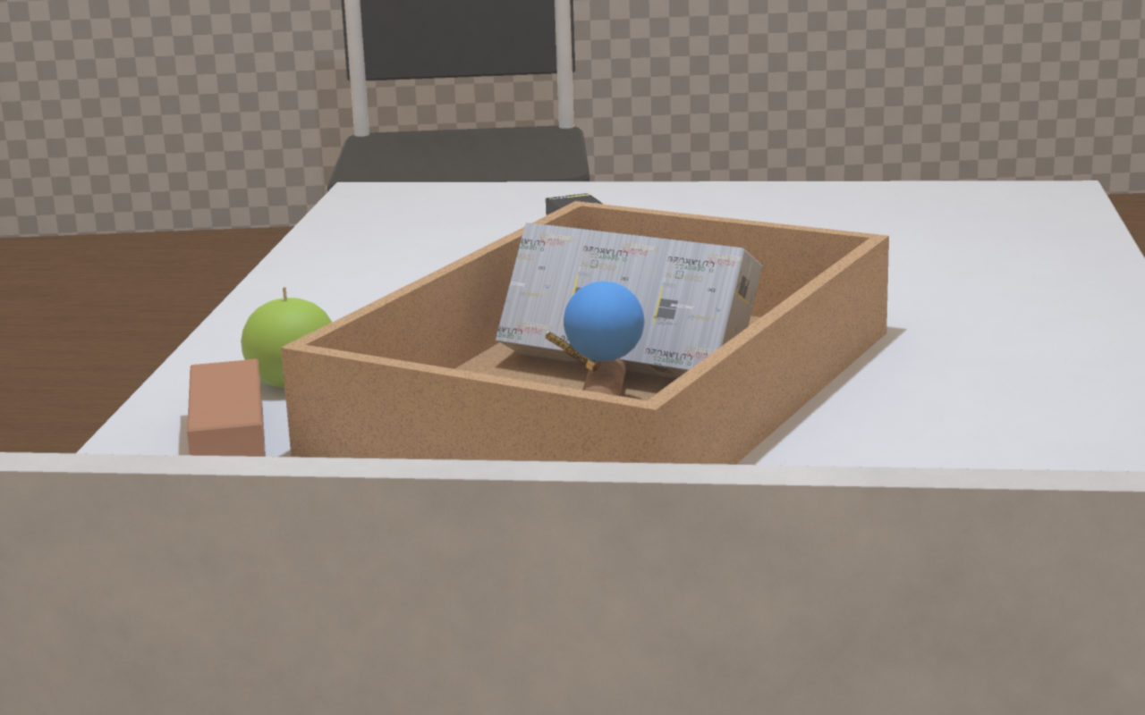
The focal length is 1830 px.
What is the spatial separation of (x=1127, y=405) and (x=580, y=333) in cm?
36.3

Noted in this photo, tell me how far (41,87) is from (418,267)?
3.140 metres

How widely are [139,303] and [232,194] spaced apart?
0.608 m

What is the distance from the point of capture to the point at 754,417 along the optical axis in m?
1.149

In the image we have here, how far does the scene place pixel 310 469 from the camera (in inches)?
30.16

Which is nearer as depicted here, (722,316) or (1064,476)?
(1064,476)

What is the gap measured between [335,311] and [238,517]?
68.7cm

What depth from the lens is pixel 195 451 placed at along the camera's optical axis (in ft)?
3.687

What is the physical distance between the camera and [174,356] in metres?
1.359

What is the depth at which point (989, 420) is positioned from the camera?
1.187 m

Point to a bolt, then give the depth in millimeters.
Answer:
(572,351), 1222 millimeters

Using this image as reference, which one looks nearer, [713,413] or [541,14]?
[713,413]

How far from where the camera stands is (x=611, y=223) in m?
1.428

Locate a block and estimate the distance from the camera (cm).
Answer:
(225,409), 114.8 cm

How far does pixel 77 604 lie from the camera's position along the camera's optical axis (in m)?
0.794

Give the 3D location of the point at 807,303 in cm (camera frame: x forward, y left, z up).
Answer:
(120.2, -15.4, 3.6)

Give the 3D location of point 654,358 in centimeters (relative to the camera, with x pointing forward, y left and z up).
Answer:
(123.8, -5.5, -0.1)

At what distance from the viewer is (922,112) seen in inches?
177.17

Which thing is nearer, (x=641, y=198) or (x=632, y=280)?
(x=632, y=280)
